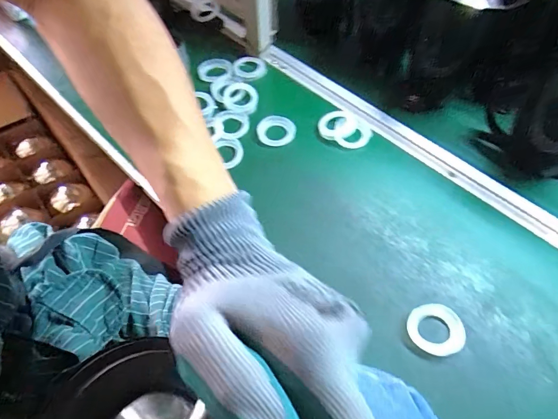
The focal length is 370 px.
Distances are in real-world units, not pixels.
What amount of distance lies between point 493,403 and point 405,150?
367mm

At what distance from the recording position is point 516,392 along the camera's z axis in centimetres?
41.2

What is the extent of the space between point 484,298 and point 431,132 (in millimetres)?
317

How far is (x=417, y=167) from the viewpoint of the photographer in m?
0.586

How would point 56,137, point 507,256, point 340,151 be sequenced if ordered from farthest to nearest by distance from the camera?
1. point 56,137
2. point 340,151
3. point 507,256

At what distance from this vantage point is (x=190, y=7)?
30.51 inches

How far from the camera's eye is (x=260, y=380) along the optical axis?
138 millimetres

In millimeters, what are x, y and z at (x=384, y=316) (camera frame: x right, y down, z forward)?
(128, 130, 450)

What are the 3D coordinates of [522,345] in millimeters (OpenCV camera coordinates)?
(285, 159, 434)

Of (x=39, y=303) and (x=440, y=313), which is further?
(x=440, y=313)

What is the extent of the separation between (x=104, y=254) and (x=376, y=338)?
0.323m

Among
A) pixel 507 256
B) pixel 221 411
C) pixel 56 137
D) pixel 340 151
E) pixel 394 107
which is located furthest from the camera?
pixel 56 137

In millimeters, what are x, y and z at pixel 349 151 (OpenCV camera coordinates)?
(113, -92, 591)

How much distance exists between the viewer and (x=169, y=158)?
20.6 centimetres

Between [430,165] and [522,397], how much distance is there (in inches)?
12.97

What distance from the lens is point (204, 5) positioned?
782 millimetres

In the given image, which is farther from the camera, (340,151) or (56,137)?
(56,137)

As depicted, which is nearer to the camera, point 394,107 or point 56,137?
point 394,107

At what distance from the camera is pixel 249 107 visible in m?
0.628

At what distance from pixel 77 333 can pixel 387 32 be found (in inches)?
27.82

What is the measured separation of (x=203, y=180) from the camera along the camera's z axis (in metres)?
0.213

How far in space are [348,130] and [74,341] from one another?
473 mm

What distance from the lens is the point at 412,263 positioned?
0.490 m
